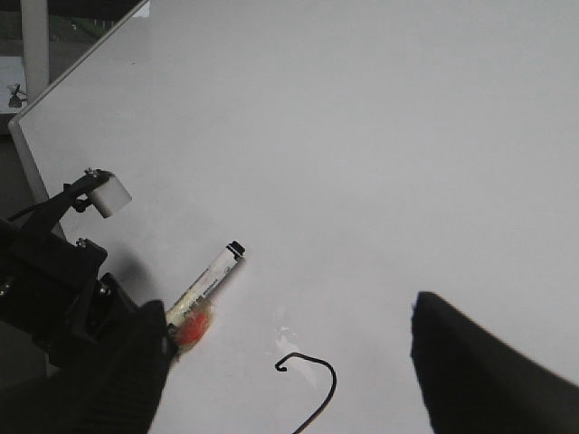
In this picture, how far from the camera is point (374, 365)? 11.1 inches.
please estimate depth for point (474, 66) 14.7 inches.
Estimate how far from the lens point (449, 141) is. 13.6 inches.
